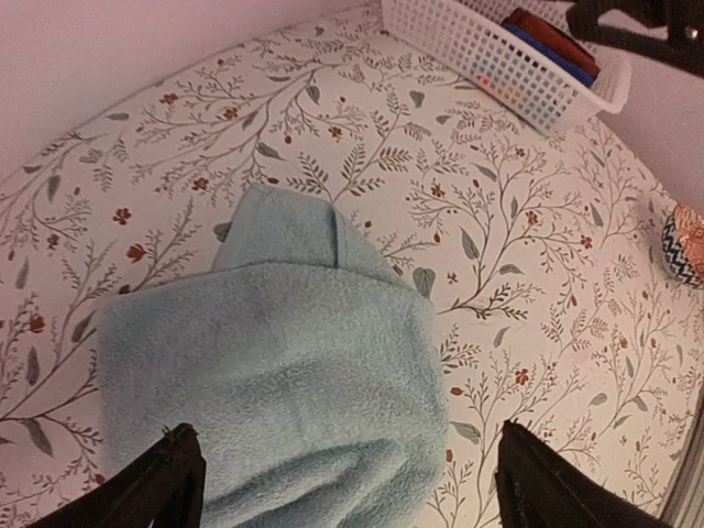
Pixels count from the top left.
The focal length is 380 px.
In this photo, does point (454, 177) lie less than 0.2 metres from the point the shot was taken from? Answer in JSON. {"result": false}
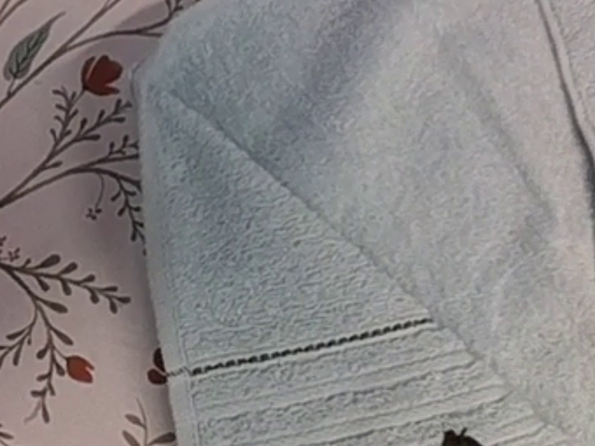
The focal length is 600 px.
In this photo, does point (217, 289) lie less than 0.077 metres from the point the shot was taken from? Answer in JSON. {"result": false}
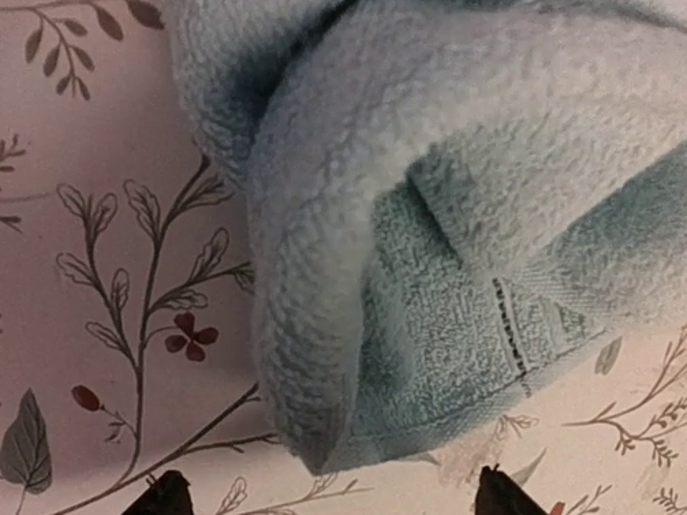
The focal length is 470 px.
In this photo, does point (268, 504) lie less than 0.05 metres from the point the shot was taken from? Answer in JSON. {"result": false}
